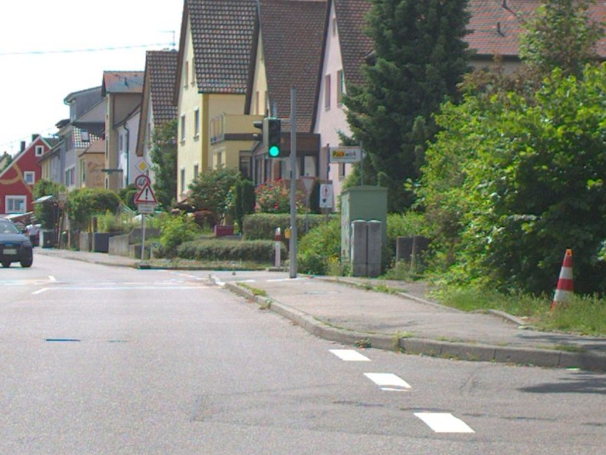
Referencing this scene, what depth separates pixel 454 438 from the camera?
50.3 ft

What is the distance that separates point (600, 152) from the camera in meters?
30.0

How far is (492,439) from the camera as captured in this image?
50.8 feet

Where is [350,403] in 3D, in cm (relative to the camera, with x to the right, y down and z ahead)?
(34, 126, 1769)

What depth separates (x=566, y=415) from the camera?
1702 centimetres

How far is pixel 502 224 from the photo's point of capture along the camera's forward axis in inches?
1253

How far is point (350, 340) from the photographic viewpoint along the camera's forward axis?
2471 cm

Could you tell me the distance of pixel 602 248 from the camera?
2923cm

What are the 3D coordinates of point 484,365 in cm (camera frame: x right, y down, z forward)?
(159, 120, 2159)

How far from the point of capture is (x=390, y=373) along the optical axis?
2053cm

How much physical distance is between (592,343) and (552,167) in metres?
7.36

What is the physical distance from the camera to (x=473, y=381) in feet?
64.8

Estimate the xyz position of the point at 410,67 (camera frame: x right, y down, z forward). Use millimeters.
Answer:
(3510, -5185, 80255)
